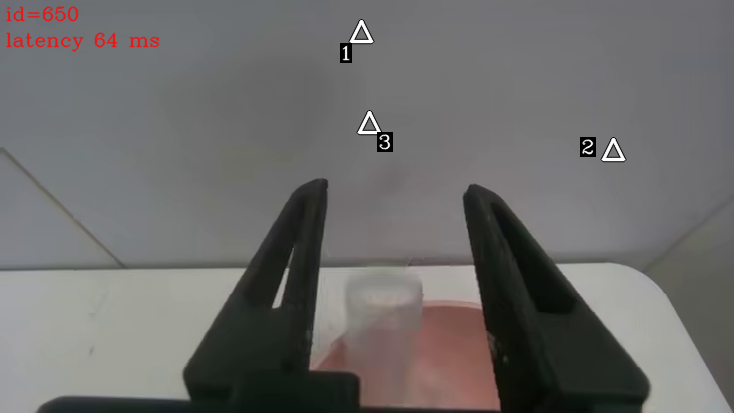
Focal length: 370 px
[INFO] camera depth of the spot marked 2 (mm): 192
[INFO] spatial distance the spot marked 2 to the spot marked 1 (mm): 145
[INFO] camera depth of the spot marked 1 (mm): 138
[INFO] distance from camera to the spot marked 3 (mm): 172
